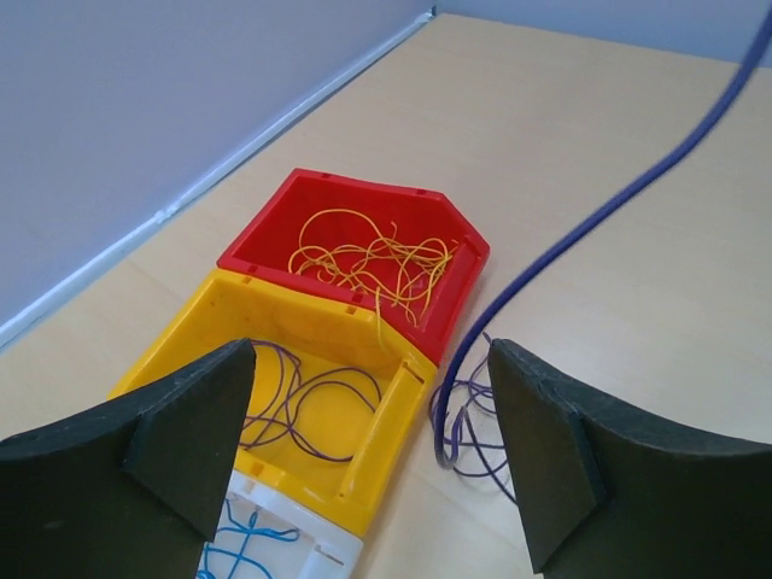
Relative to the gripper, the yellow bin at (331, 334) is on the left.
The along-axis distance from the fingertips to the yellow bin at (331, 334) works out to 0.112 metres.
